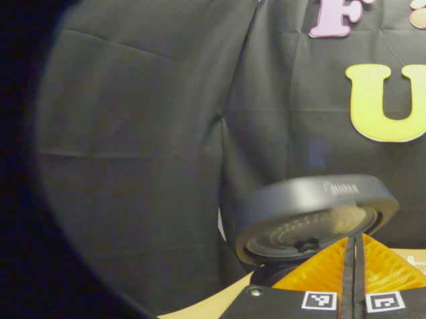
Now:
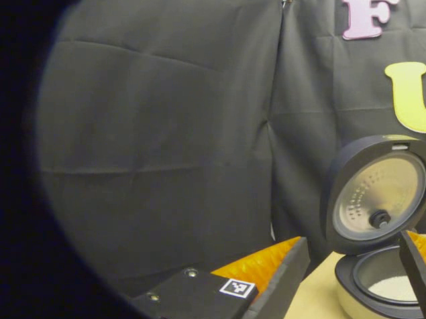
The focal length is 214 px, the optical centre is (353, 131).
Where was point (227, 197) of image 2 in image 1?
[174, 191]
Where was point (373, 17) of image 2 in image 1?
[343, 16]
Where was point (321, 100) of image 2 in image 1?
[276, 98]
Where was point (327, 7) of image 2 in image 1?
[300, 3]
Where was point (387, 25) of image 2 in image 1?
[357, 25]
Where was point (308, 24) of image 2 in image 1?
[278, 19]
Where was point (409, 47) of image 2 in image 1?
[376, 49]
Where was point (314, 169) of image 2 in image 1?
[263, 170]
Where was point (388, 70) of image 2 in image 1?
[349, 71]
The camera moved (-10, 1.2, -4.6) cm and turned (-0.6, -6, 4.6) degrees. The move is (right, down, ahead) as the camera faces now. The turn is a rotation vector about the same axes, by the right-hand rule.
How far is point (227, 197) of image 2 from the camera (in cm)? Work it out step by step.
In image 1: (174, 191)
Lens distortion: too large to triangulate
Depth ≈ 66.6 cm
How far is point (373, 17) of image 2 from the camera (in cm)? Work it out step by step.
In image 1: (343, 16)
Lens distortion: too large to triangulate
Depth ≈ 93.9 cm
